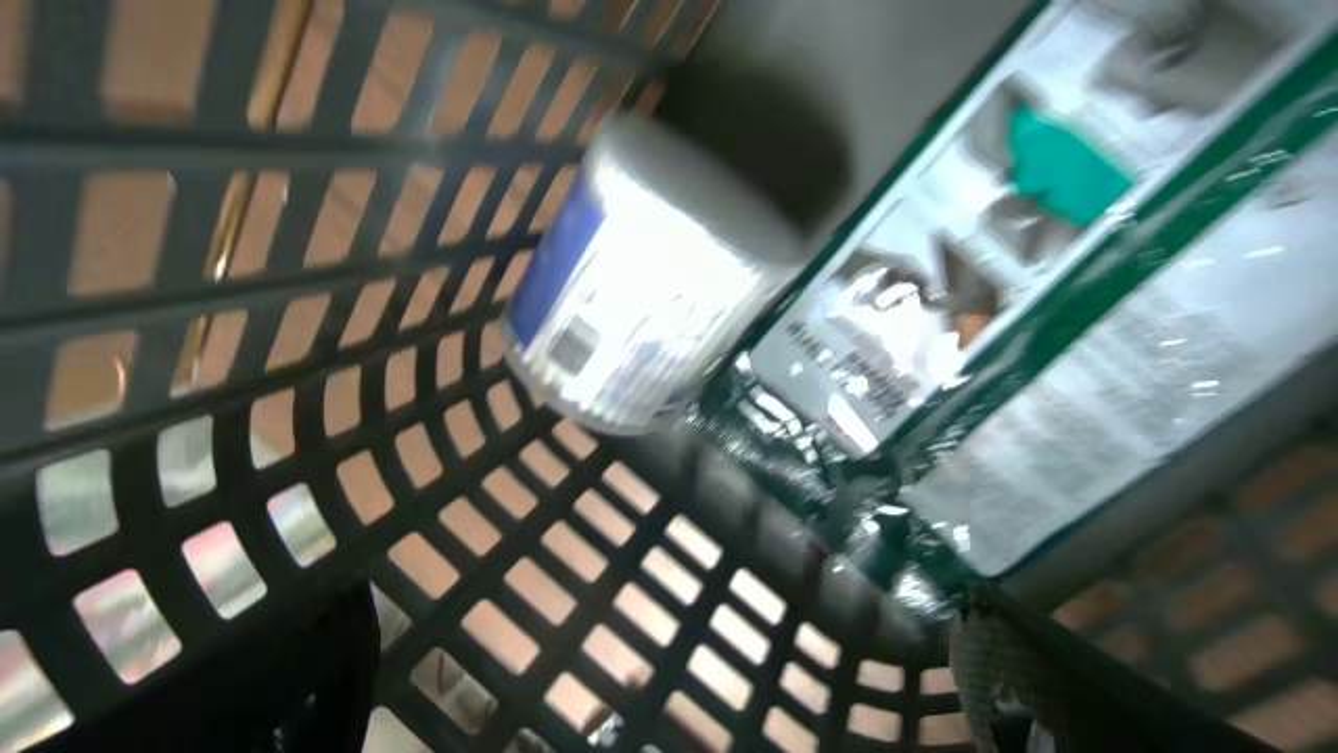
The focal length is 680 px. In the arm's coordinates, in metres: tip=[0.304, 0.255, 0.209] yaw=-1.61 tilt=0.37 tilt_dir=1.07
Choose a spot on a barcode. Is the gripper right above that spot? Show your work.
Barcode: at (573, 346)
Spot straight below the gripper: (827, 338)
Error right in the picture ≈ -0.073 m
Error up in the picture ≈ 0.005 m
Picture right, in the arm's axes = (cos(yaw), sin(yaw)) = (cos(-1.61), sin(-1.61)) = (-0.039, -0.999)
Picture up, in the arm's axes = (-sin(yaw), cos(yaw)) = (0.999, -0.039)
Move = error right · picture right + error up · picture up = -0.073 · (-0.039, -0.999) + 0.005 · (0.999, -0.039) = (0.008, 0.073) m
New position = tip + move = (0.304, 0.255) + (0.008, 0.073) = (0.312, 0.328) m
Distance to move = √(0.008² + 0.073²) = 0.073 m
Lined up (within 0.02 m)? 0.073 ≥ 0.02, so no
